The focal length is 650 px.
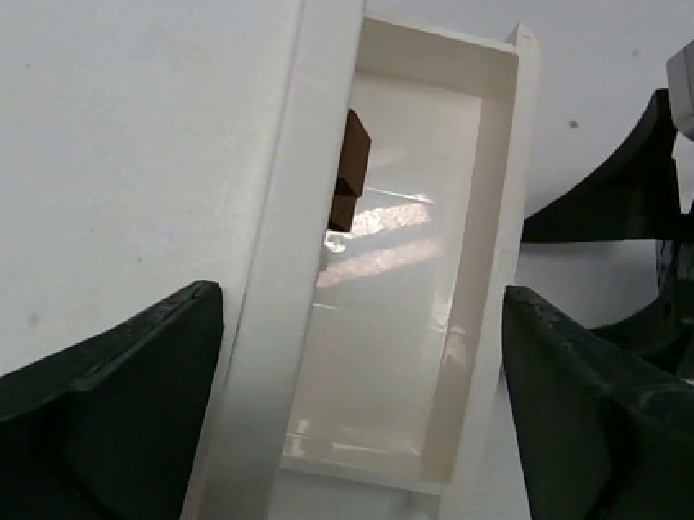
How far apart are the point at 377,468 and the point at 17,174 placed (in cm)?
28.8

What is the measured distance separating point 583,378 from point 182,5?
128 millimetres

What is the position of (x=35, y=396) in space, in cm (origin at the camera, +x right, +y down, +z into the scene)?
(-4.0, 1.7, 8.5)

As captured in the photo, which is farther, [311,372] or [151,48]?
[311,372]

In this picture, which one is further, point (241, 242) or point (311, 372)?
point (311, 372)

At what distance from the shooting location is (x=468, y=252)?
39.6 centimetres

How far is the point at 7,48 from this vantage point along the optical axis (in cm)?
15.5

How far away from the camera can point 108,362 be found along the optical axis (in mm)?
98

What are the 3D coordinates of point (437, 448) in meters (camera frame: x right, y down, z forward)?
(0.054, 0.111, 0.383)

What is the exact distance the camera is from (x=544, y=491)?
0.11 m

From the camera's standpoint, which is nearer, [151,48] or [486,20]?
[151,48]

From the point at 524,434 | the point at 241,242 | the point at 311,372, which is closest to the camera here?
the point at 524,434

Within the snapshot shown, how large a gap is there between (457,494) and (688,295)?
0.15 meters

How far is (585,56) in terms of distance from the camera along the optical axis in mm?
429

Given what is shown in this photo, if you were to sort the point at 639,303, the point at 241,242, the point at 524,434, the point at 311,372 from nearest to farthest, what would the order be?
the point at 524,434 < the point at 241,242 < the point at 311,372 < the point at 639,303

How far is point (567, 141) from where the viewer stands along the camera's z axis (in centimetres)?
42.1

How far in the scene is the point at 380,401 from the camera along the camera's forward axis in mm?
391

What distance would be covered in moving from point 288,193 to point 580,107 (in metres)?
0.34

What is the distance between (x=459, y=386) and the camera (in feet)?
1.27

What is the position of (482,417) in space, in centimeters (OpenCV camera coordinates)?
(6.8, 7.9, 32.2)

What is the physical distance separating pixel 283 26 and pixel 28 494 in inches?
4.71

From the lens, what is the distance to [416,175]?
0.41 metres
